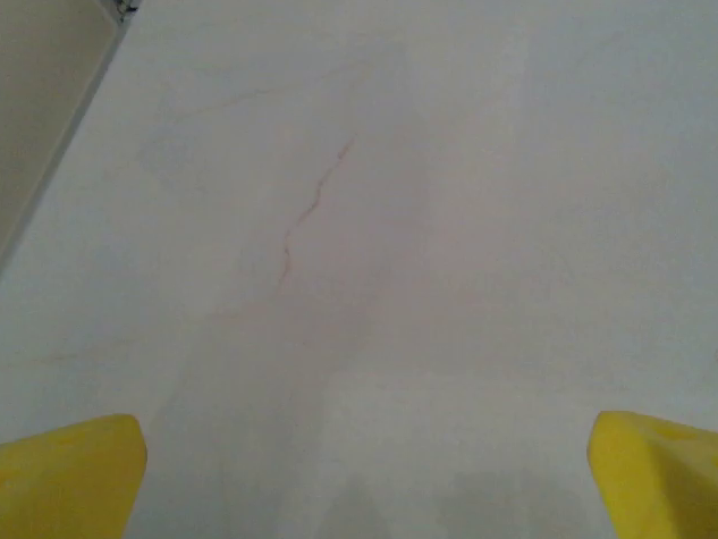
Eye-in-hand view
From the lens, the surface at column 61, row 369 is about 22.4 centimeters away.
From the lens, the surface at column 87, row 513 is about 7.7 centimeters away.
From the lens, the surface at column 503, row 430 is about 16.6 centimeters away.
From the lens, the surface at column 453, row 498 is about 16.0 centimeters away.
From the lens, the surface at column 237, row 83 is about 29.9 centimeters away.
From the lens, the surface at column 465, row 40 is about 26.8 centimeters away.
